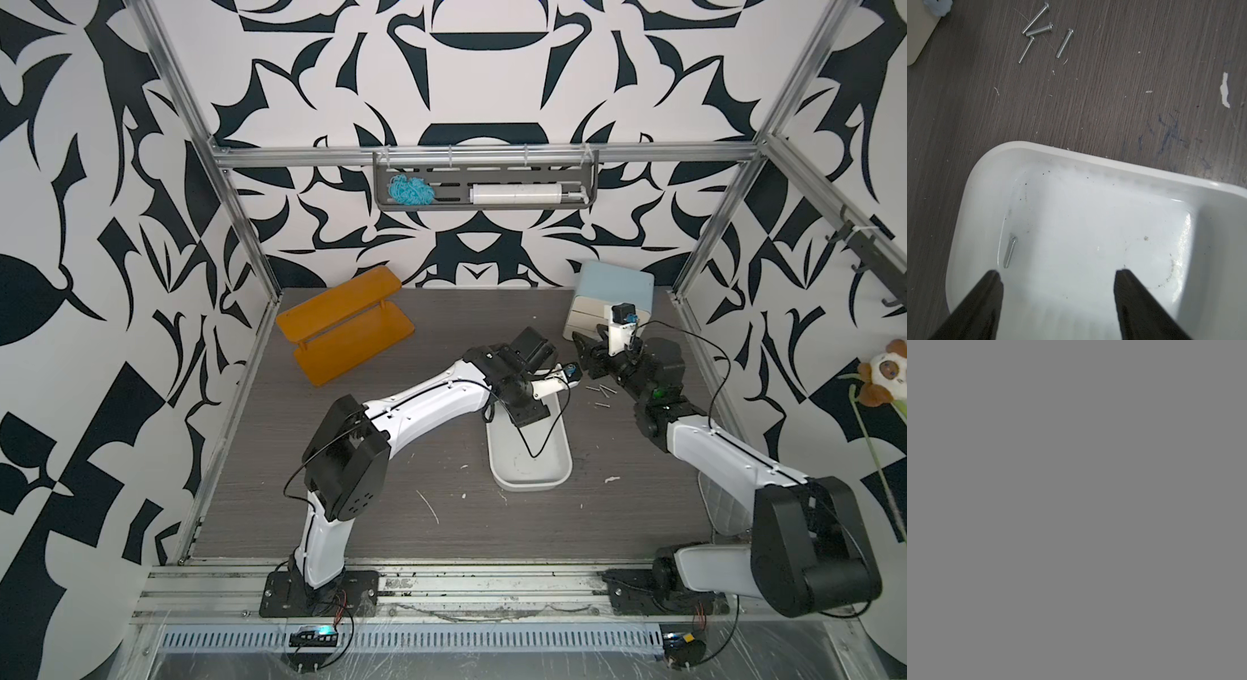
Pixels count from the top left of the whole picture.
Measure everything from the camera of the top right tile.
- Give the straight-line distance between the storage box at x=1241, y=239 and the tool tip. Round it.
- about 17 cm
